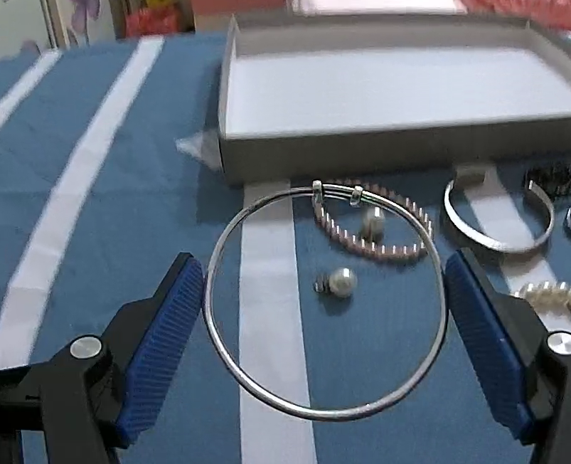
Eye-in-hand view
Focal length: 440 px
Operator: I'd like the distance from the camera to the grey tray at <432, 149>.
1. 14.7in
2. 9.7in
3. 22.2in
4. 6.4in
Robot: 2
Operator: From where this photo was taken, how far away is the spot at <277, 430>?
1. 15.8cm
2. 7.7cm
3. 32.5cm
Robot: 1
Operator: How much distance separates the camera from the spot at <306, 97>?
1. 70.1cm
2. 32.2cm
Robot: 2
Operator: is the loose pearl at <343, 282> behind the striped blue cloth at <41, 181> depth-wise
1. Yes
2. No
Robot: 2
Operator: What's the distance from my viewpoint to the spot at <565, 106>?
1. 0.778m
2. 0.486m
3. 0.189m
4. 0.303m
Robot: 4
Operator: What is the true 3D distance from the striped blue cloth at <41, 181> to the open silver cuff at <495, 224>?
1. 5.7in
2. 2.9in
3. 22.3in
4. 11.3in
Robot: 4
